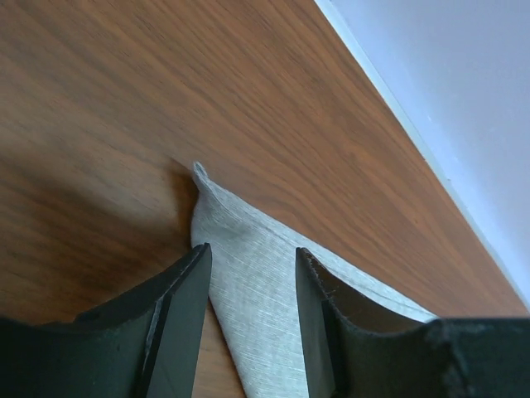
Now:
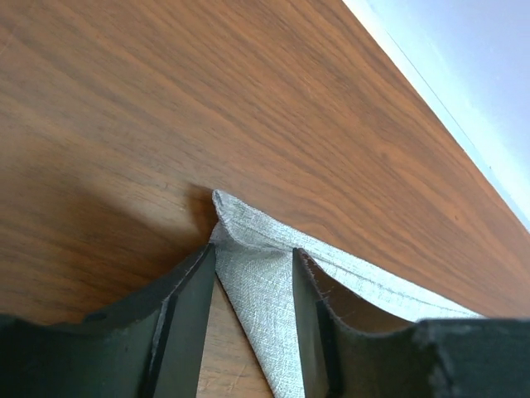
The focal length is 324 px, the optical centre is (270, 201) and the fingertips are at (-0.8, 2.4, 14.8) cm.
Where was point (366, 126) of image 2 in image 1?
[337, 126]
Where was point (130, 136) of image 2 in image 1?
[116, 106]
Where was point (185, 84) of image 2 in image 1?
[173, 66]
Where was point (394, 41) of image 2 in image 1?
[367, 55]
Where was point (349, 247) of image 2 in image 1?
[316, 237]
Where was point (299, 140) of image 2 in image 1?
[274, 131]
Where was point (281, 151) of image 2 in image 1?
[257, 138]
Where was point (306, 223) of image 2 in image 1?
[277, 209]
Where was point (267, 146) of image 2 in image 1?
[244, 132]
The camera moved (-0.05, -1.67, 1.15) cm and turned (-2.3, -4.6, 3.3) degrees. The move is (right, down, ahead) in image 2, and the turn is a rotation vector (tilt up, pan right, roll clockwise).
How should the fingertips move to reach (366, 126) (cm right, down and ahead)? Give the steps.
In image 1: (337, 126)
Lens distortion: small
With the camera's turn undone = (337, 126) rotated by (2.3, 4.6, -3.3) degrees = (361, 106)
Disparity in y = 106 - 126 = -20 px
Pixels from centre = 106 - 201 = -95 px
Depth = (focal length * move down - pixels from centre * move ahead) / disparity = (324 * (-1.67) - (-95) * 1.15) / (-20) = (-541.08 - (-109.25)) / (-20) = -431.83 / (-20) = 21.6 cm
Right of the camera = (x - centre x) * depth / focal length = (366 - 270) * 21.6 / 324 = 6.4 cm
Down from the camera = (y - centre y) * depth / focal length = (126 - 201) * 21.6 / 324 = -5.0 cm
From the fingertips = (right, down, depth) - fingertips = (6.4, -5.0, 21.6) - (-0.8, 2.4, 14.8) = (7.2, -7.4, 6.8) cm
Is that point where the fingertips would close? no
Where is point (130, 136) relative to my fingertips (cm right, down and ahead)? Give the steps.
In image 1: (116, 106)
Lens distortion: small
With the camera's turn undone = (116, 106) rotated by (2.3, 4.6, -3.3) degrees = (140, 103)
Disparity in y = 103 - 136 = -33 px
Pixels from centre = 103 - 201 = -98 px
Depth = (focal length * move down - pixels from centre * move ahead) / disparity = (324 * (-1.67) - (-98) * 1.15) / (-33) = (-541.08 - (-112.7)) / (-33) = -428.38 / (-33) = 13.0 cm
Right of the camera = (x - centre x) * depth / focal length = (130 - 270) * 13.0 / 324 = -5.6 cm
Down from the camera = (y - centre y) * depth / focal length = (136 - 201) * 13.0 / 324 = -2.6 cm
From the fingertips = (right, down, depth) - fingertips = (-5.6, -2.6, 13.0) - (-0.8, 2.4, 14.8) = (-4.8, -5.0, -1.8) cm
Is that point where the fingertips would close? no
